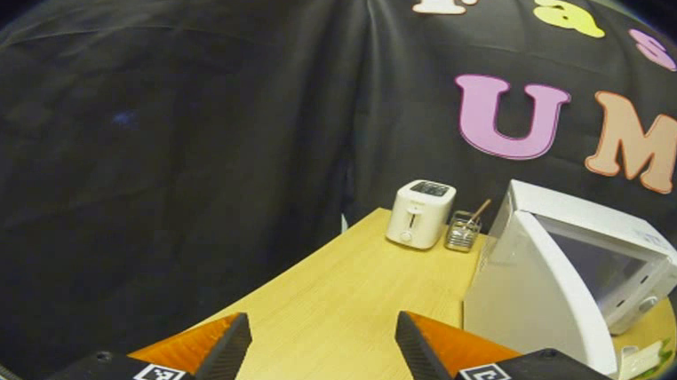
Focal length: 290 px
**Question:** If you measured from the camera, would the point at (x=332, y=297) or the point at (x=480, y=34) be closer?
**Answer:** The point at (x=332, y=297)

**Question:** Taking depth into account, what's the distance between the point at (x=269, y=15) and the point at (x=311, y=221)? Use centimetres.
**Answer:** 65.7 cm

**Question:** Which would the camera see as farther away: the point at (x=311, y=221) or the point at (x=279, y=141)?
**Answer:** The point at (x=311, y=221)

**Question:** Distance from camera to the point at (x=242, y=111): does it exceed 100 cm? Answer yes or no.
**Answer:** No

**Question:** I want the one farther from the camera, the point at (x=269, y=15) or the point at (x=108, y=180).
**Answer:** The point at (x=269, y=15)

